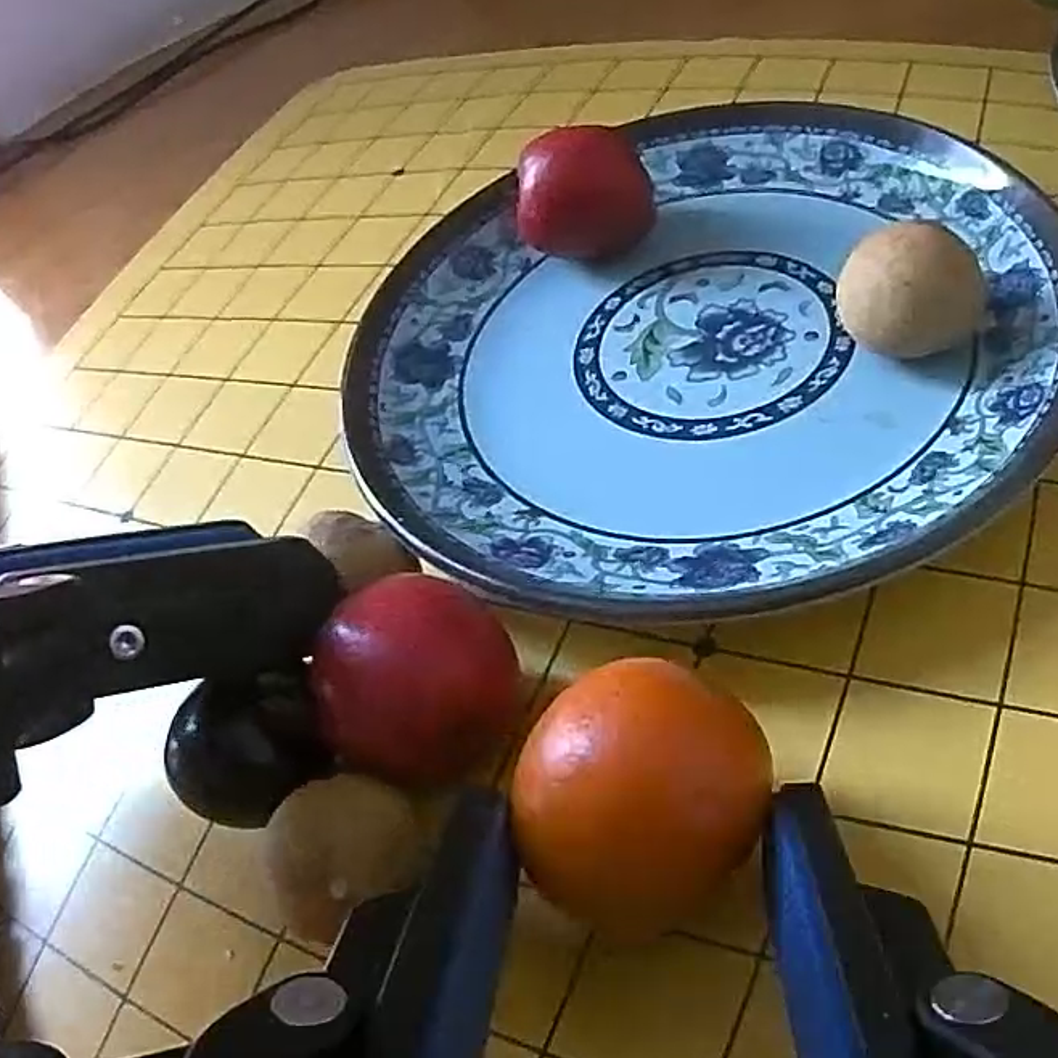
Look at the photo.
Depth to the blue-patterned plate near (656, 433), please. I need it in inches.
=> ~7.1 inches
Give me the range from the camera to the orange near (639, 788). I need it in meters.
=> ~0.109 meters
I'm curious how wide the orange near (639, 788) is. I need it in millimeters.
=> ~29 millimeters
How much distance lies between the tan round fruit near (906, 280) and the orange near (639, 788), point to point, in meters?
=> ~0.102 meters
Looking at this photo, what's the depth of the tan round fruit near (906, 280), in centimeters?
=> ~16.2 centimeters
